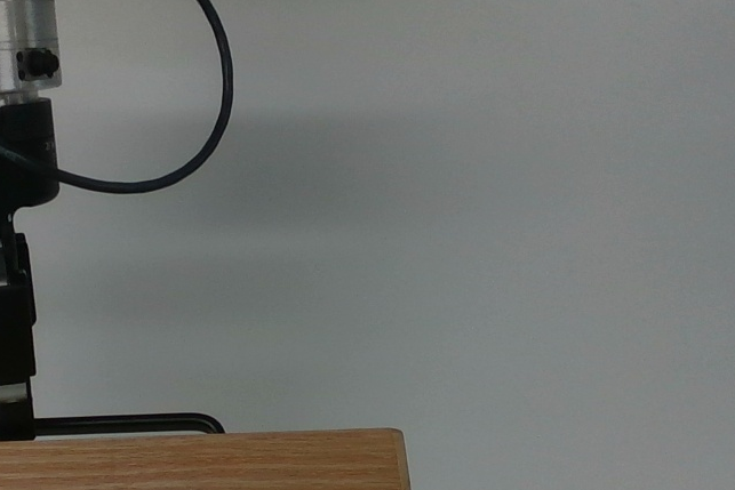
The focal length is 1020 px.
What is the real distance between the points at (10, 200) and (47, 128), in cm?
4.4
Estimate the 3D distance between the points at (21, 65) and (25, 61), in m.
0.003
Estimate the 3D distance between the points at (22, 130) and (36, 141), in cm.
1.0
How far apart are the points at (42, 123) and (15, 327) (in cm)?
10.3
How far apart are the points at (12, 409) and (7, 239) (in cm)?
9.1
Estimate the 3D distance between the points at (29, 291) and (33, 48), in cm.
12.1
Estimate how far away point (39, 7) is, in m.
0.482
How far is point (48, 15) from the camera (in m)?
0.491
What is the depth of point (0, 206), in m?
0.496
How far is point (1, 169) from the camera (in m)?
0.491
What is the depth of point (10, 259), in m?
0.501
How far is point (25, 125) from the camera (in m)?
0.494
